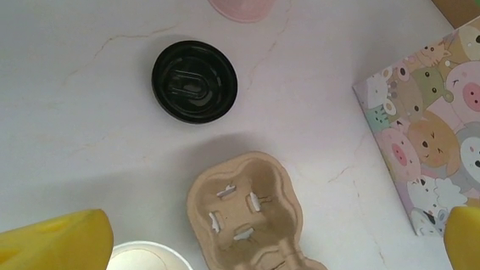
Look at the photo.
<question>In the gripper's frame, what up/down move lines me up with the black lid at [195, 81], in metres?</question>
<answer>down: 0.064</answer>
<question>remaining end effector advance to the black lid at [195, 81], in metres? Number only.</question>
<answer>0.264</answer>
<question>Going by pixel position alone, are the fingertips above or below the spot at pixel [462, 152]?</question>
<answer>below</answer>
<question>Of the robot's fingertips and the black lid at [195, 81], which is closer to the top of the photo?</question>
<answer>the black lid at [195, 81]</answer>
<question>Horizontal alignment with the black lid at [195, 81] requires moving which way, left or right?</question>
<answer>left</answer>
